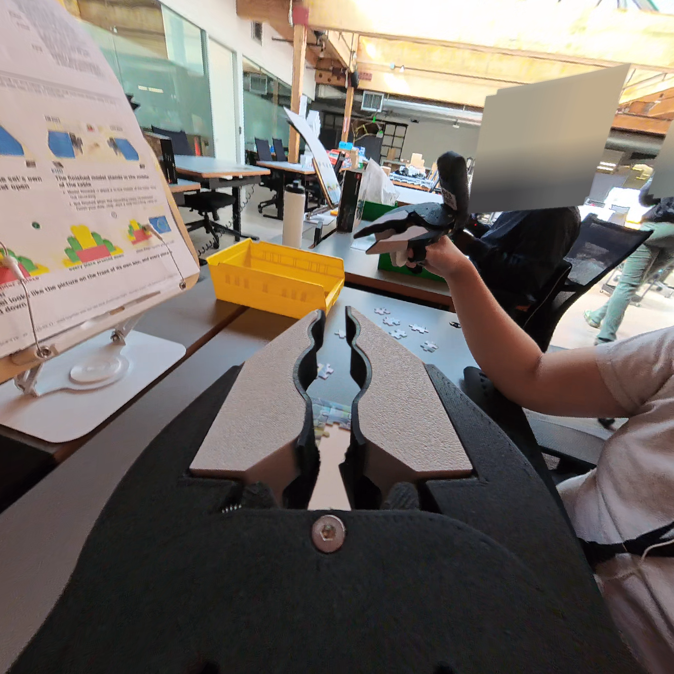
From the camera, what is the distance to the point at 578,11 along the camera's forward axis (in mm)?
4011

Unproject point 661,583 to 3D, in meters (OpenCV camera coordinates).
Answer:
(0.322, 0.245, 0.281)

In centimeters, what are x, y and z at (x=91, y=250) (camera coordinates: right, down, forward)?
(-29.1, -10.2, 33.4)

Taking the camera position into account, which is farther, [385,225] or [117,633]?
[385,225]

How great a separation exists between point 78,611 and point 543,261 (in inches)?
51.92

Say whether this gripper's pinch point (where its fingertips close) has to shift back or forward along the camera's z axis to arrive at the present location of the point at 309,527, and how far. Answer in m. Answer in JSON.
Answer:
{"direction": "back", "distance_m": 0.102}

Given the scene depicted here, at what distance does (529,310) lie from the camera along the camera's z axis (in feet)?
4.057

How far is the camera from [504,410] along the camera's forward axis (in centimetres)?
48.3

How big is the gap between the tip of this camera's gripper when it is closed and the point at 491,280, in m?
1.190

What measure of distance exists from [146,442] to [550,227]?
128.5 cm

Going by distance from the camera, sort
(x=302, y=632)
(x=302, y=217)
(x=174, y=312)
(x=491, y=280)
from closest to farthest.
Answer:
(x=302, y=632), (x=174, y=312), (x=302, y=217), (x=491, y=280)

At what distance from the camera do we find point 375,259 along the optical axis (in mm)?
1097

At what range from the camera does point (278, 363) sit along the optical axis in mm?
96

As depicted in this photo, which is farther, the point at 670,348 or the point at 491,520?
the point at 670,348

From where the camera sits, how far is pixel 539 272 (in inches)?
41.83

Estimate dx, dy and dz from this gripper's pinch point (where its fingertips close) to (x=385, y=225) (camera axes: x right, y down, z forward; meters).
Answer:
(0.082, -0.171, 0.317)

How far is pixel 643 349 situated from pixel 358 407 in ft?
1.622

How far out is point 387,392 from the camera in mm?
84

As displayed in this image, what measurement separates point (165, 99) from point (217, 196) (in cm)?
301.8

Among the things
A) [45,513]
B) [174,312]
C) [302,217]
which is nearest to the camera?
[45,513]

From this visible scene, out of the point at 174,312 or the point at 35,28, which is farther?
the point at 174,312

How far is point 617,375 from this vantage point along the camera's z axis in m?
0.387

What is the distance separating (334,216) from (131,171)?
1.412m

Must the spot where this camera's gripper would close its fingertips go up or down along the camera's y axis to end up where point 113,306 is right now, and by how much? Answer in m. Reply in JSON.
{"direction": "up", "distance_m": 0.024}

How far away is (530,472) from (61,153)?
0.484m

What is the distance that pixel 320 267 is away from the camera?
795 mm

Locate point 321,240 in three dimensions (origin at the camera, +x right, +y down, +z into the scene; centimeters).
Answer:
(-6.9, -41.2, 121.3)
